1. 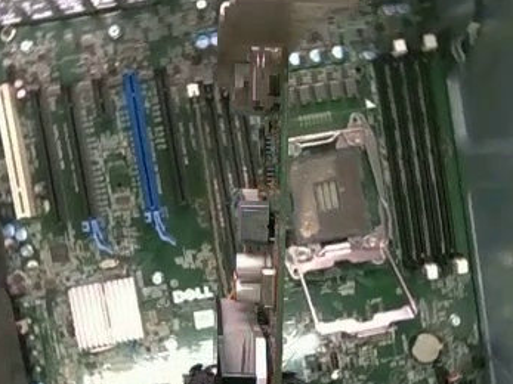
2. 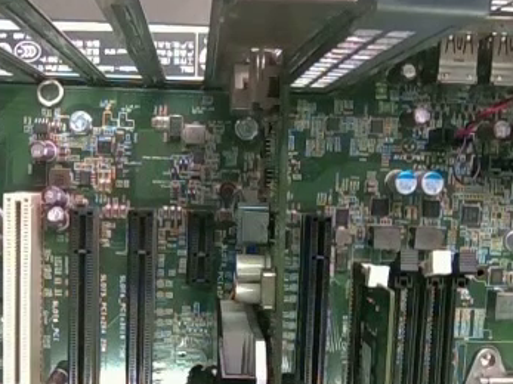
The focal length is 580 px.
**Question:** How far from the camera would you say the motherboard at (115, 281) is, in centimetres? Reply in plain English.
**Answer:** About 20.4 cm.

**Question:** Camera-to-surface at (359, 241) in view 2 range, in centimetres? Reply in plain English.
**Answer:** Close to 21.3 cm.

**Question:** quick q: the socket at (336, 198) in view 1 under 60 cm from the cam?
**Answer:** Yes

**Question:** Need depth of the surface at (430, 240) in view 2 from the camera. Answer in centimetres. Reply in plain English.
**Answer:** 21.3 cm from the camera.

